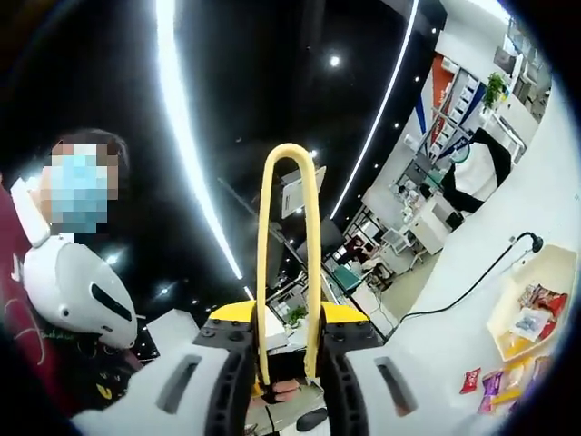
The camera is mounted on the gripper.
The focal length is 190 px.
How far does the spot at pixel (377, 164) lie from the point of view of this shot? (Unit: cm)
Close to 507 cm.
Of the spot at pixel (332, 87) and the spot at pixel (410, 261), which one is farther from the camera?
That's the spot at pixel (410, 261).
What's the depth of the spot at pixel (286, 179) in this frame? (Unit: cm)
I'd say 304 cm.
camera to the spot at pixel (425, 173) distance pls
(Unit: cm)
Close to 284 cm.
